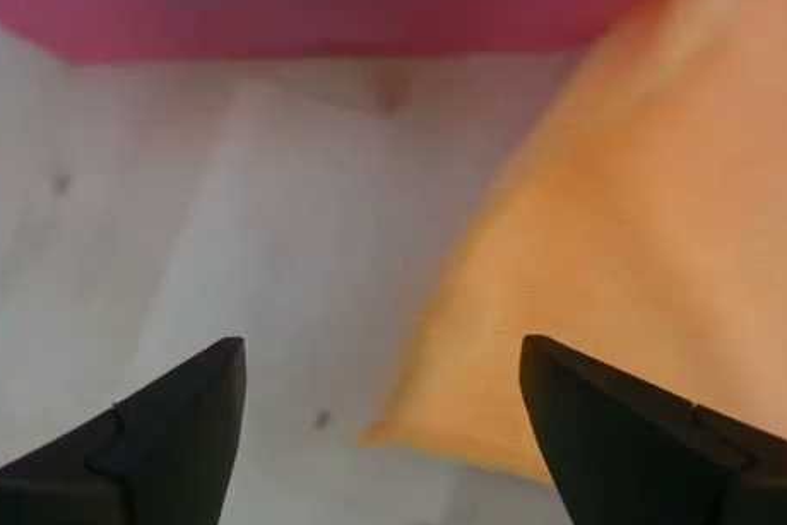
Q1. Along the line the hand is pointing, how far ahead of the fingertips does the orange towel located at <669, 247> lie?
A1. The orange towel located at <669, 247> is 43 millimetres ahead.

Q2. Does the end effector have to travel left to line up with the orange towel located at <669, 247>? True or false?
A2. False.

